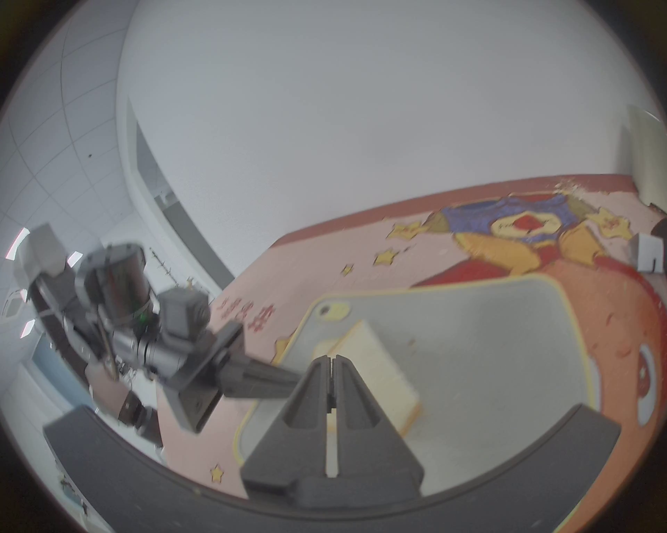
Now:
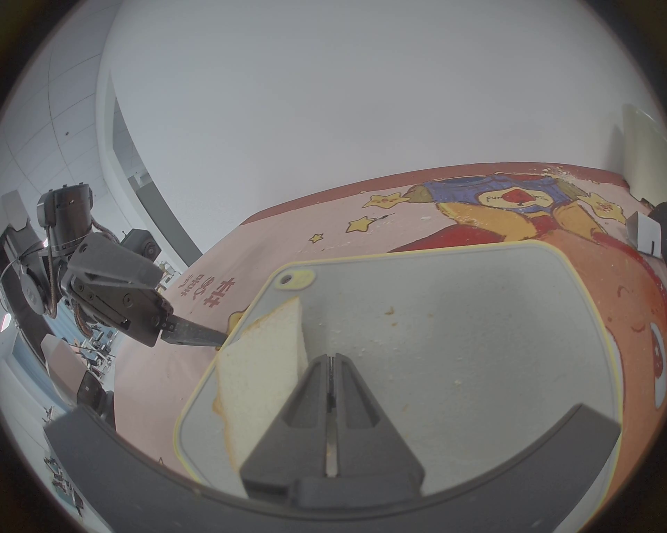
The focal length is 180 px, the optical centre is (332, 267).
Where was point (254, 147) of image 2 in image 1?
[279, 176]
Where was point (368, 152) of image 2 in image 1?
[388, 178]
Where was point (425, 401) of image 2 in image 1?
[434, 409]
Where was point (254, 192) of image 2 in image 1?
[282, 217]
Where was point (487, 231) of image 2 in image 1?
[495, 266]
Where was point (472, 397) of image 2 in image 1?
[468, 408]
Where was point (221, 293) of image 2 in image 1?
[263, 319]
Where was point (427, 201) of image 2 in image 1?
[444, 231]
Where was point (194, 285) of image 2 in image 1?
[233, 309]
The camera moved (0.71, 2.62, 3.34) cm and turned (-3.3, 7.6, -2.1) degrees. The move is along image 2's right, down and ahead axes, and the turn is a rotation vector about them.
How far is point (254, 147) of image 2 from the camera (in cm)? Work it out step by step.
In image 1: (279, 176)
Lens distortion: too large to triangulate
Depth by eye ≈ 43.0 cm
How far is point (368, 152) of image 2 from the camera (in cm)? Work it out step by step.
In image 1: (388, 178)
Lens distortion: too large to triangulate
Depth by eye ≈ 33.7 cm
